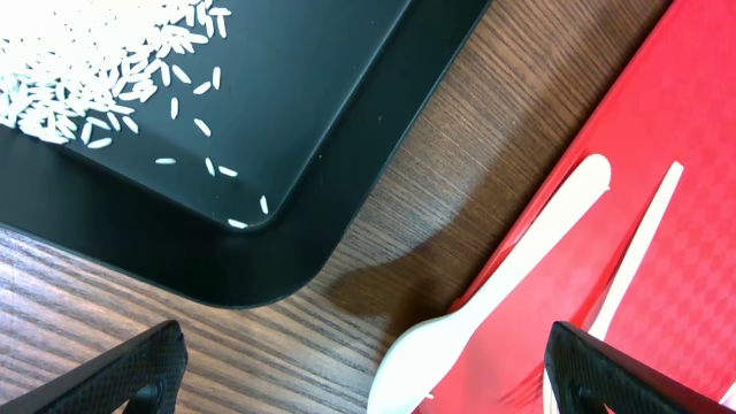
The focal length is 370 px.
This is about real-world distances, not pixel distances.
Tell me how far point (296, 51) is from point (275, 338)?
11.5cm

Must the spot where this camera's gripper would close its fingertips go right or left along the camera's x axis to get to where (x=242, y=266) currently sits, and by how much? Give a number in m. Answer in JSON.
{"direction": "left", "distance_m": 0.041}

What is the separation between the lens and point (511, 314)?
0.632 feet

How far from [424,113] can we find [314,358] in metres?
0.12

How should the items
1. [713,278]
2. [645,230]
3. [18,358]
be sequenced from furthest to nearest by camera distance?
[713,278] → [645,230] → [18,358]

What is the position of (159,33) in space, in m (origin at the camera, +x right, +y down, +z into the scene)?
(-0.067, -0.055, 0.117)

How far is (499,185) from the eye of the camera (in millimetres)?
172

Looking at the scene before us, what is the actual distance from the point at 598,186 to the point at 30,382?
0.25 m

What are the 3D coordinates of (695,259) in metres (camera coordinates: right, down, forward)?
(0.201, 0.032, 0.228)

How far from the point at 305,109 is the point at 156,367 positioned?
0.305 ft

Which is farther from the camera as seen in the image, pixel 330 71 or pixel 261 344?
pixel 261 344

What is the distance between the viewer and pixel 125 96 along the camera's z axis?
11.9cm

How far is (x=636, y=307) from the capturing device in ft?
0.73

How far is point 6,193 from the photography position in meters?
0.09

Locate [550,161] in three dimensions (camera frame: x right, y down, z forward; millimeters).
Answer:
(86, -22, 177)

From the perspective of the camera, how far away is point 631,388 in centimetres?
6.6

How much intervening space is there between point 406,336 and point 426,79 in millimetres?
95

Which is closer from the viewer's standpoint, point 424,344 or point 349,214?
point 349,214

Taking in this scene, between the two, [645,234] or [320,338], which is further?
[645,234]

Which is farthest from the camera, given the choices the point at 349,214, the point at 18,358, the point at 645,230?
the point at 645,230

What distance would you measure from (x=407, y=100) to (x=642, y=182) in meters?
0.16

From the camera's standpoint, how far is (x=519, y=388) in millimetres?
210

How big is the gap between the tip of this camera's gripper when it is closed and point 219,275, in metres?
0.05

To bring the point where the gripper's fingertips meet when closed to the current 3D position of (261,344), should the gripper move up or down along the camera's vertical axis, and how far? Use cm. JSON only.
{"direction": "down", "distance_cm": 2.4}

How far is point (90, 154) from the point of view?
0.12 meters

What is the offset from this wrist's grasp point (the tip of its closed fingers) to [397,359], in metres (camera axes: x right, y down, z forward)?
(0.012, 0.025, 0.049)

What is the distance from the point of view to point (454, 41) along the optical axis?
10.4 centimetres
